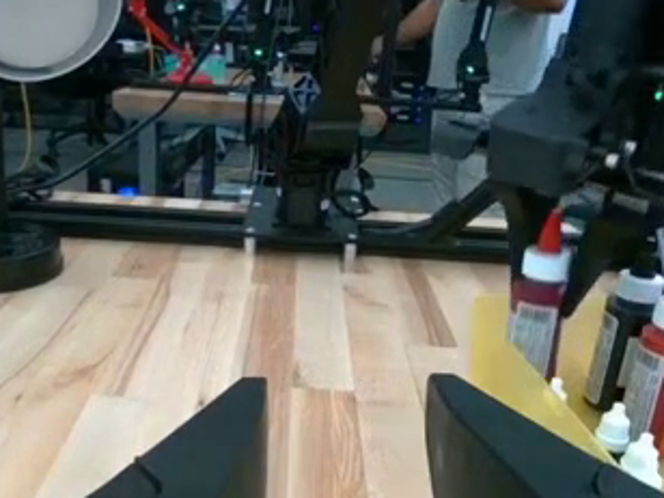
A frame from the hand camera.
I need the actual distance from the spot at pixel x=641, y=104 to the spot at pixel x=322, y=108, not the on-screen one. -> 14.2 inches.
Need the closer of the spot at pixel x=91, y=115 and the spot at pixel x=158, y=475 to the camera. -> The spot at pixel x=158, y=475.
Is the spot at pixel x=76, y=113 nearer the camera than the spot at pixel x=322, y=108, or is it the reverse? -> The spot at pixel x=322, y=108.
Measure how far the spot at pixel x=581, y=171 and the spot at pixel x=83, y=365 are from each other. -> 13.6 inches.
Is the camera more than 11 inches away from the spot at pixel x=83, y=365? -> Yes.
